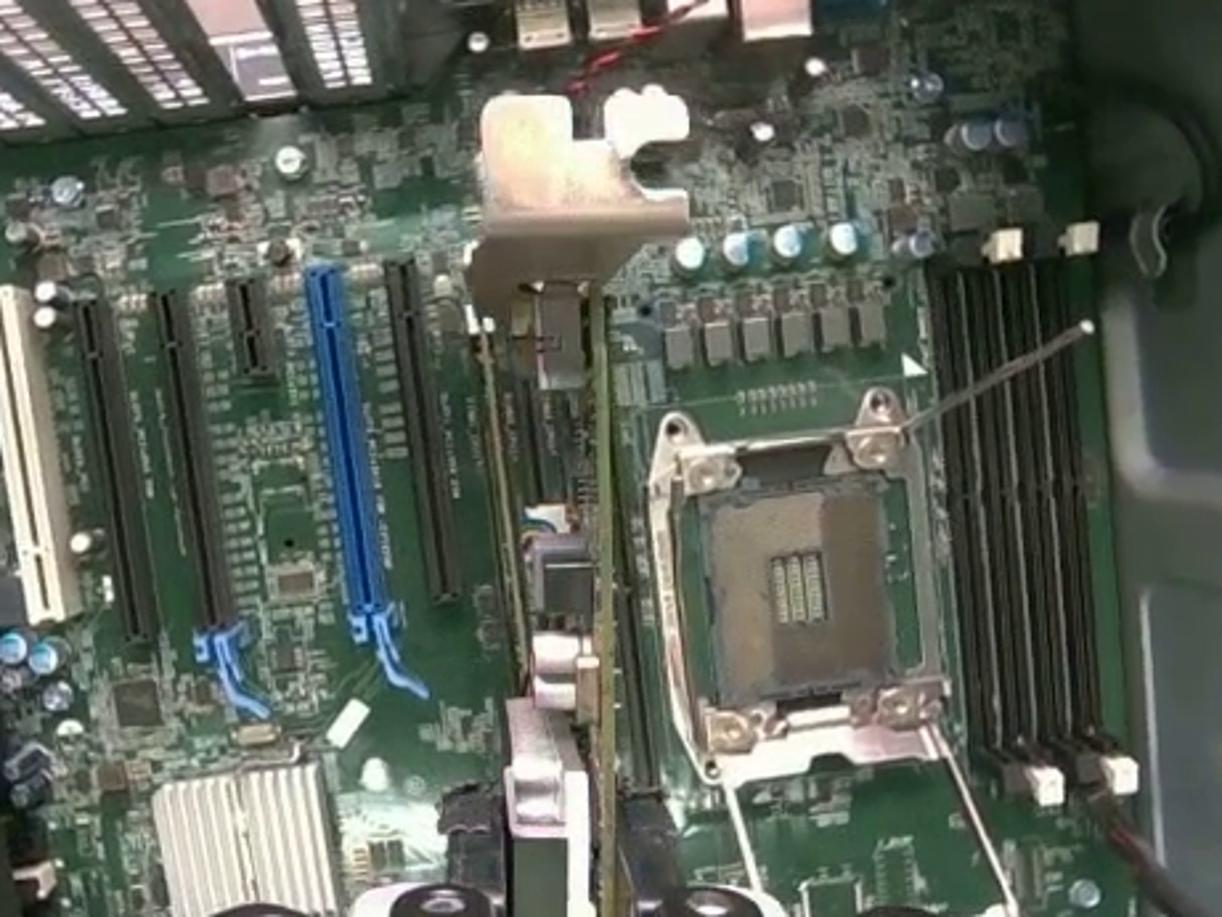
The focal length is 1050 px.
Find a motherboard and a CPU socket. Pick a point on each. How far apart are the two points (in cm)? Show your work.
Motherboard: pixel (266, 504), depth ≈ 27.8 cm
CPU socket: pixel (791, 539), depth ≈ 28.2 cm
Difference across the image ≈ 14.1 cm
Depth difference = 28.2 - 27.8 = 0.4 cm
Total distance = √(difference across the image² + depth difference²) = √(14.1² + 0.4²) = 14.1 cm
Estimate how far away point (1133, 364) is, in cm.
27.7
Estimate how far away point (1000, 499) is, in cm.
28.3
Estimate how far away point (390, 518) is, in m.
0.279
